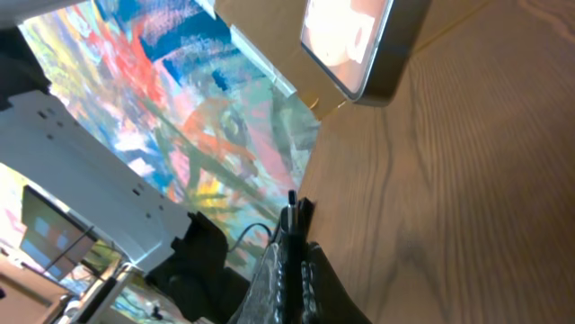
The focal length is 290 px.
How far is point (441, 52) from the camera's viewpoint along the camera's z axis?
54.8 centimetres

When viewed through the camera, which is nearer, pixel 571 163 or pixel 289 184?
pixel 571 163

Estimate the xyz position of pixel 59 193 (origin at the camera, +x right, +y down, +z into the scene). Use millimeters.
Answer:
(-191, 28, 245)

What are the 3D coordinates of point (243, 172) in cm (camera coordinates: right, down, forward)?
(-14.8, 4.3, 106.1)

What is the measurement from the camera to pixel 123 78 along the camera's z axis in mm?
961

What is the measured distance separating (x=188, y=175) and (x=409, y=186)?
3.183ft

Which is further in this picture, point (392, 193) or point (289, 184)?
point (289, 184)

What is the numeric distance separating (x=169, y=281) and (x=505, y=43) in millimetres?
540

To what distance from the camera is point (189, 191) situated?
1.225m

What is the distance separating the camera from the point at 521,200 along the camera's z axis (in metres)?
0.245

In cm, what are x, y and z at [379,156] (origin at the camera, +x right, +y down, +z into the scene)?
(14.9, -0.7, 45.9)

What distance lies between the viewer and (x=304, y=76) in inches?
30.12

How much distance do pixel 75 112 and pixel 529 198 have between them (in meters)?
1.370

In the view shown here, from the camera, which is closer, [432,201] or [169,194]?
[432,201]

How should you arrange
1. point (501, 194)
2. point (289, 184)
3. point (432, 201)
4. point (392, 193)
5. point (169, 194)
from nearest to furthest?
point (501, 194)
point (432, 201)
point (392, 193)
point (289, 184)
point (169, 194)

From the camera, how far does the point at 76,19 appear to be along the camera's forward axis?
879mm

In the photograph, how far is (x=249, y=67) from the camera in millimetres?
806

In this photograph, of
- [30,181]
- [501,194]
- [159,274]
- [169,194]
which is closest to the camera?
[30,181]

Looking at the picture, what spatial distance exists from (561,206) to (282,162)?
78.7 centimetres

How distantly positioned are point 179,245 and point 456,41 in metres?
0.573

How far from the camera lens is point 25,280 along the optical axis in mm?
2533

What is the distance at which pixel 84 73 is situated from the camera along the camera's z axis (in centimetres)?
99.5

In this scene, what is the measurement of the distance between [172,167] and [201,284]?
92.7 centimetres
